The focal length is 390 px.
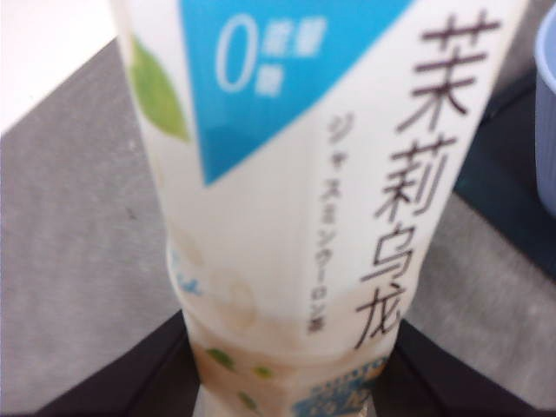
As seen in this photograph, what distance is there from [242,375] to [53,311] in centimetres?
33.7

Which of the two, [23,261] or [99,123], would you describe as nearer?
[23,261]

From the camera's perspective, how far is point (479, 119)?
0.848ft

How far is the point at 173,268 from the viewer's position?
0.076m

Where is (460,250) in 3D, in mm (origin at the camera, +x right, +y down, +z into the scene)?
(104, 24, 233)

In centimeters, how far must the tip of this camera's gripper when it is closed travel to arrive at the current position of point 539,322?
15.5

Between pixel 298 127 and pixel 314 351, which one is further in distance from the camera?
pixel 314 351

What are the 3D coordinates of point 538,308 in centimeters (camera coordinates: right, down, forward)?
(13.2, 5.2, 20.6)

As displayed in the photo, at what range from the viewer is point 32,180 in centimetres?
44.8

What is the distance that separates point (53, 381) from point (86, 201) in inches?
6.50

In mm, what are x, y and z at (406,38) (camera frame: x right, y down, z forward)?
(13, -18, 41)

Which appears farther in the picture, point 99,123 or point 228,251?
point 99,123

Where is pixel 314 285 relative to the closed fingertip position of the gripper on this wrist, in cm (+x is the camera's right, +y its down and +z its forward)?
(0.4, -1.8, -6.3)

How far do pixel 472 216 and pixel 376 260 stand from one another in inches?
8.07

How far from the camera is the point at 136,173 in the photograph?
0.381m

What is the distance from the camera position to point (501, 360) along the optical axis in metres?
0.203

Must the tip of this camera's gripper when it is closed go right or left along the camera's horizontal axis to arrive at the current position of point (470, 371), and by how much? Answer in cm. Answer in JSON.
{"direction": "right", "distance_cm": 3.6}

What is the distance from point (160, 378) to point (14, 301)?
37.6 centimetres

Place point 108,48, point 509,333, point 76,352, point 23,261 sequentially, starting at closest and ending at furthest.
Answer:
point 509,333 → point 76,352 → point 23,261 → point 108,48

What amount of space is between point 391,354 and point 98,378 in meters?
0.061

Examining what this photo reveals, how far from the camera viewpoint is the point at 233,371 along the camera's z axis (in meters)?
0.080

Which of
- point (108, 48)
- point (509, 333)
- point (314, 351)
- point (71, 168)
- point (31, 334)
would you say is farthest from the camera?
point (108, 48)

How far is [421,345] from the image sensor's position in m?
0.088

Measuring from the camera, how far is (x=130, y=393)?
0.237 ft

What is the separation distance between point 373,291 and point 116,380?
5.2cm

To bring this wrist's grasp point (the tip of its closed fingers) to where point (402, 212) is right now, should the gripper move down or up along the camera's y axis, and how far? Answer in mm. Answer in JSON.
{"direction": "up", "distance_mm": 29}

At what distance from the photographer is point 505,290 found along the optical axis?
0.707ft
